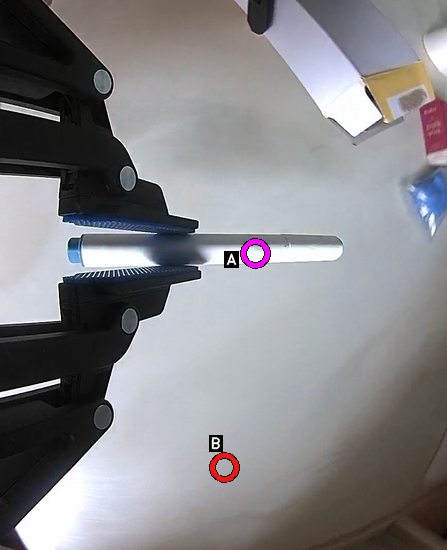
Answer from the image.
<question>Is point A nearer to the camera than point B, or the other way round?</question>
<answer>point A</answer>
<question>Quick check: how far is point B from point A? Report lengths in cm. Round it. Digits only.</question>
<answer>17</answer>
